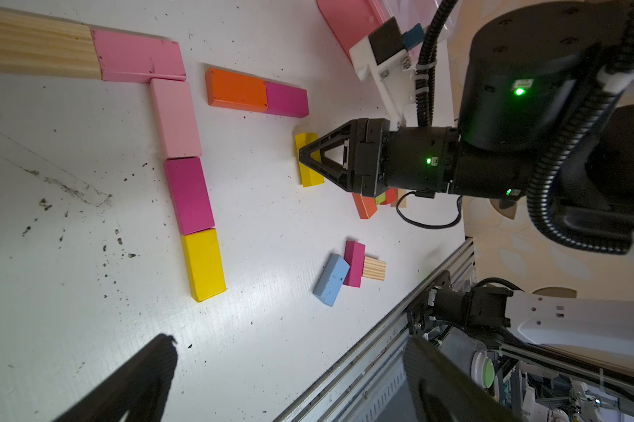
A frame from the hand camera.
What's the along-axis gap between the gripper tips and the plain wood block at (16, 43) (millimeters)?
114
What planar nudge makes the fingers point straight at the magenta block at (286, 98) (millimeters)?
5 left, then 74 up
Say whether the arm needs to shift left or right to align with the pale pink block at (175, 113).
left
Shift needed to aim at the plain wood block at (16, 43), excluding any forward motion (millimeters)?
170 left, then 109 up
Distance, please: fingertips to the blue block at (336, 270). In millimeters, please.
232
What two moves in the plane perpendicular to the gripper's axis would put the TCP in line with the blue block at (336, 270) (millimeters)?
61 right, then 120 down
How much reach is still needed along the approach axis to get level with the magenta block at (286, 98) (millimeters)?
236
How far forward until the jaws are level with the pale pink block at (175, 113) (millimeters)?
153
